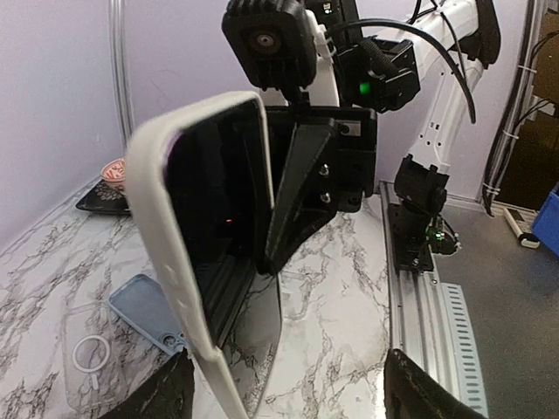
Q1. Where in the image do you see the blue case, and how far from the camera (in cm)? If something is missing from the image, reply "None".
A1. [144, 305], 35.6 centimeters

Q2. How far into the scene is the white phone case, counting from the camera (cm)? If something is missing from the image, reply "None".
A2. roughly 7.2 centimeters

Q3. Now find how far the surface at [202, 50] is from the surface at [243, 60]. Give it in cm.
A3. roughly 61.3 centimeters

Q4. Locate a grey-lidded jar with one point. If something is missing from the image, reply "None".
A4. None

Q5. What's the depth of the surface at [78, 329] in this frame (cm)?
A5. roughly 30.9 centimeters

